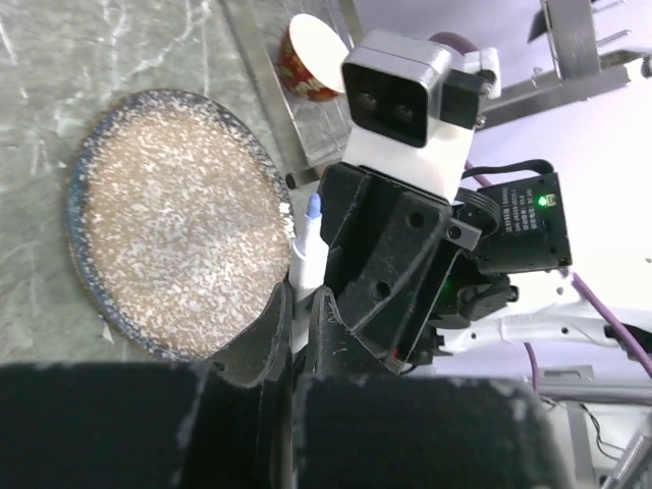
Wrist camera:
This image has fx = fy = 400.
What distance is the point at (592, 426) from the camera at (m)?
~0.75 metres.
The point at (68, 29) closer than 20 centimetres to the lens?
Nope.
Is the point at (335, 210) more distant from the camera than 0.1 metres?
Yep.
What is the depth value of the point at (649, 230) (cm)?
~66 centimetres.
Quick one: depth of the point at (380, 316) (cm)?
~19 centimetres.
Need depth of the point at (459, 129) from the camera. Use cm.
~18 centimetres.
